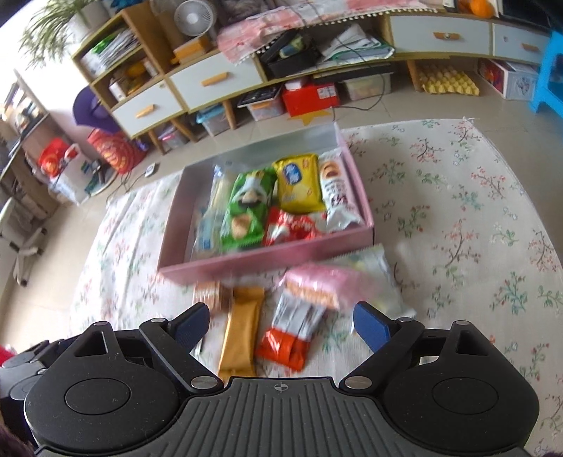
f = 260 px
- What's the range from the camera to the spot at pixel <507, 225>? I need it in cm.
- 22.6 centimeters
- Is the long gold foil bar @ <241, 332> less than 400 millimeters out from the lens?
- yes
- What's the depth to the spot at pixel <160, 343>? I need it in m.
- 0.073 meters
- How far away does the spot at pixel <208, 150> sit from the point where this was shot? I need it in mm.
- 1149 millimeters
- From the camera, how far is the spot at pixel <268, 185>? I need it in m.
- 0.327 meters
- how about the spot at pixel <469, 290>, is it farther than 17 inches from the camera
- no
